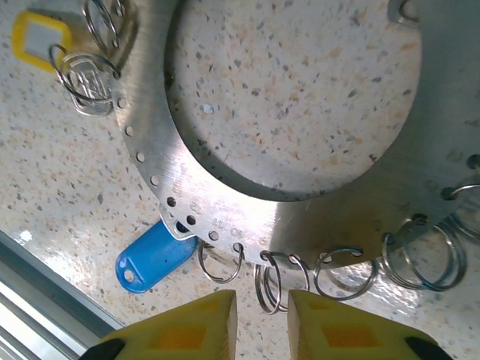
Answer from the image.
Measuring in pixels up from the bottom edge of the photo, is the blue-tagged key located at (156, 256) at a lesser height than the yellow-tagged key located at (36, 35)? yes
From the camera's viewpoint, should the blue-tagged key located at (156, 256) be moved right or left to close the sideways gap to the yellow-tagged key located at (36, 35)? left
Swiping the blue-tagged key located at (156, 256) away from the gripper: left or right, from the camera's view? left
